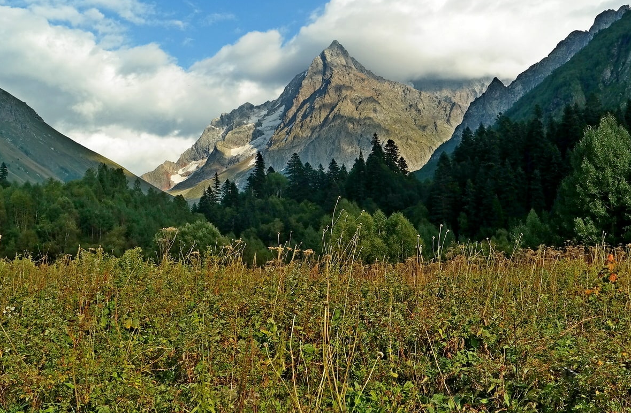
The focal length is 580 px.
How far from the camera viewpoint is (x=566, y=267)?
434 inches

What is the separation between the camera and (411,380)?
6584 mm

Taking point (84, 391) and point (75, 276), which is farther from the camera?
point (75, 276)

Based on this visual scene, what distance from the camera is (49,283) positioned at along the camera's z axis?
28.8 ft

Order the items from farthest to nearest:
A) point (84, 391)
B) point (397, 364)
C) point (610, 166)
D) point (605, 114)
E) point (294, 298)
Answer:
point (605, 114)
point (610, 166)
point (294, 298)
point (397, 364)
point (84, 391)

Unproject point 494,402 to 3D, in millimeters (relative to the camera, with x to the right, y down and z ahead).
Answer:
(1854, 2039, 6235)

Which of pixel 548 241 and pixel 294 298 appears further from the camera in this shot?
pixel 548 241

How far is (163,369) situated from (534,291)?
5.98 meters

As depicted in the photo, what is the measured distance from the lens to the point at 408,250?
62564 millimetres

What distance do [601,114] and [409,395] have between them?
82025mm

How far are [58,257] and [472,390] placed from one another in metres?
9.01

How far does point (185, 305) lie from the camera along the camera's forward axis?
26.5 feet

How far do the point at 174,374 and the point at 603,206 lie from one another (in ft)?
127

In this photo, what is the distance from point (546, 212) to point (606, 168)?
27.7 m

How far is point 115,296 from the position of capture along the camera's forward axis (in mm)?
8432

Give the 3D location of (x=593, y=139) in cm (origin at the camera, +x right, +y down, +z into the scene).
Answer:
(1886, -454, 4098)

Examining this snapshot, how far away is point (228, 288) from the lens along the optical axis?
29.4ft

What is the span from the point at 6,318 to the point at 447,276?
6406 mm

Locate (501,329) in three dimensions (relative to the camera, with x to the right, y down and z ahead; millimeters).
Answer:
(2223, 1483, 7206)

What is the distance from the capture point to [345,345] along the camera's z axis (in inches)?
248

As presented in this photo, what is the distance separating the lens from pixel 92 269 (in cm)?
931

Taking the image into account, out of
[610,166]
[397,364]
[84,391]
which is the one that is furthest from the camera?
[610,166]

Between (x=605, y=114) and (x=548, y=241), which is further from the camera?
(x=605, y=114)
